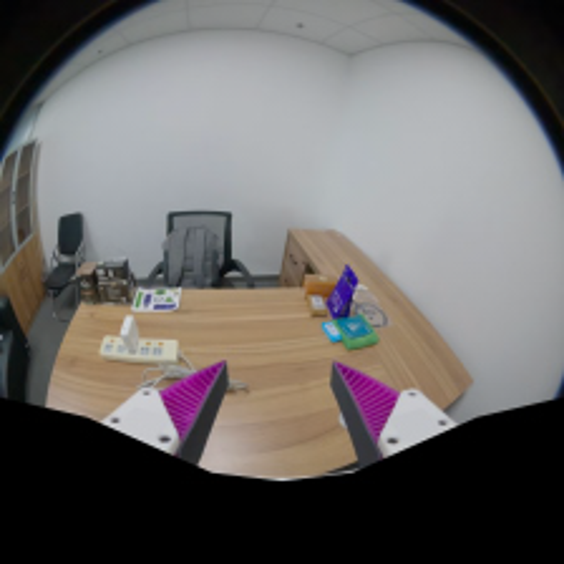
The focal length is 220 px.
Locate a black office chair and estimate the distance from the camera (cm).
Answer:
[225, 235], 130.0 cm

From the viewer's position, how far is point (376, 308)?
3.048ft

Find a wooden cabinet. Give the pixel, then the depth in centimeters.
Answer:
(328, 258), 130.2 centimeters

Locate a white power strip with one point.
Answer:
(149,351)

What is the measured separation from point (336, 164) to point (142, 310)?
1.825 meters

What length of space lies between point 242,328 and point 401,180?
1.194 meters

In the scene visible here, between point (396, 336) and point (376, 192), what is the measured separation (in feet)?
3.231

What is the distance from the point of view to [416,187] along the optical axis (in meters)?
0.974

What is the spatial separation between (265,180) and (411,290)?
1367 mm

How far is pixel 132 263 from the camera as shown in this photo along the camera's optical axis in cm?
167.7

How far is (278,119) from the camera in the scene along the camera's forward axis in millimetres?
1395

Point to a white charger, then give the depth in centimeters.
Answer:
[124,328], 46.2 centimeters

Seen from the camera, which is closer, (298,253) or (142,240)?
(298,253)

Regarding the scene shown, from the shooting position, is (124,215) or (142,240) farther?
(142,240)

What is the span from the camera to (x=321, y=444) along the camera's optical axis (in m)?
0.416

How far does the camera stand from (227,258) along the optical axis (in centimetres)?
133.8

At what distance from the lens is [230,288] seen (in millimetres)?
1305

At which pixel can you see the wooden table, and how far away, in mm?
[265, 323], 752 mm

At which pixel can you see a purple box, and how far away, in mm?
(346,293), 788 mm

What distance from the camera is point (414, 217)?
1.032 metres

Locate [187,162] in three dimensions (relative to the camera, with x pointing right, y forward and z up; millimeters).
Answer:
(-728, 1400, 912)

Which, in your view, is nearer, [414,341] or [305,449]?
[305,449]

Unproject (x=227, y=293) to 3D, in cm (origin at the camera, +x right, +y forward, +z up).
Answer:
(-21.5, 85.2, -4.8)
